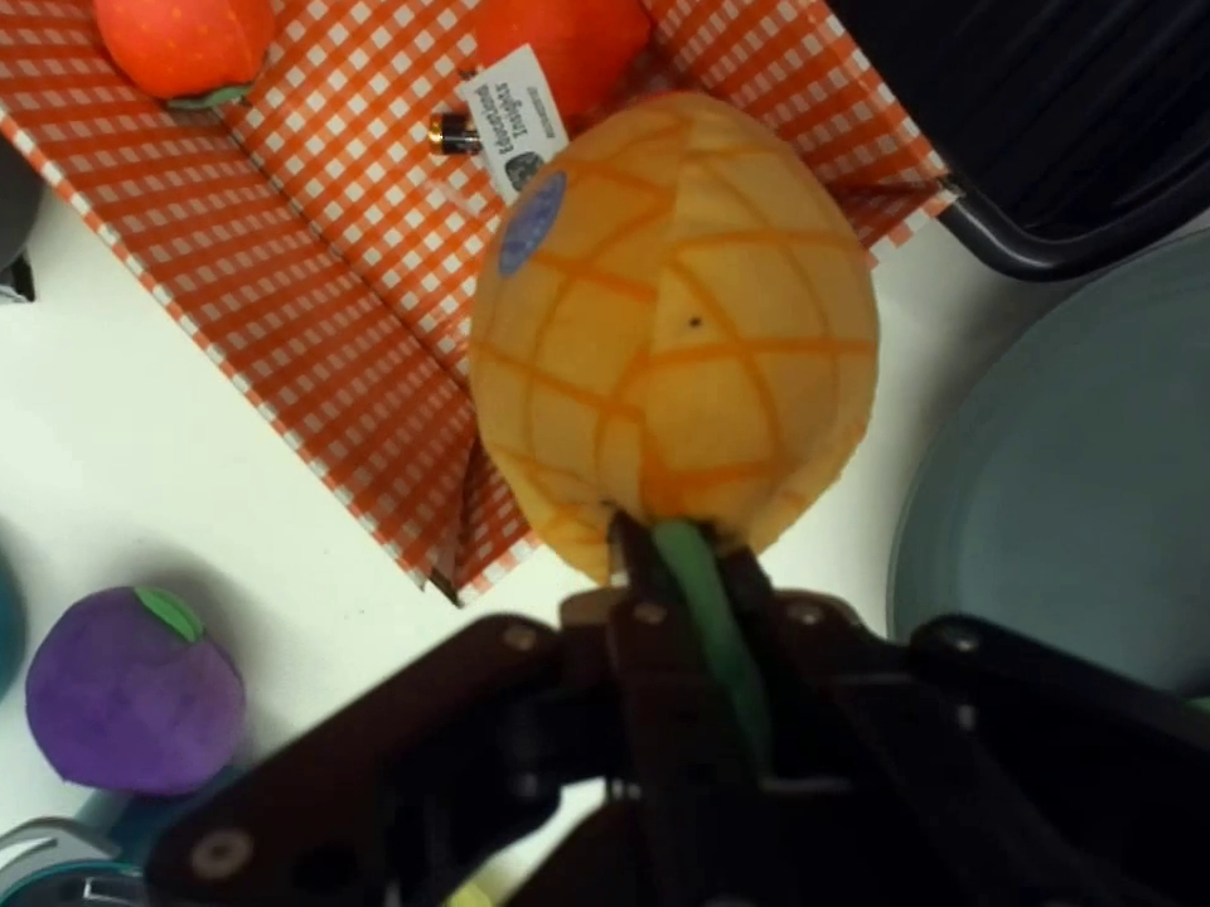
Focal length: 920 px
Seen from the camera, does the pineapple plushy @ x=672, y=350 have to move closer or farther to get over to the orange plushy @ x=189, y=45?

farther

From the camera's view, to reach the orange plushy @ x=189, y=45, which way must the pineapple plushy @ x=672, y=350 travel horizontally?

left

Does the width of the pineapple plushy @ x=672, y=350 exceed 100 millimeters? Reply YES or NO.

NO

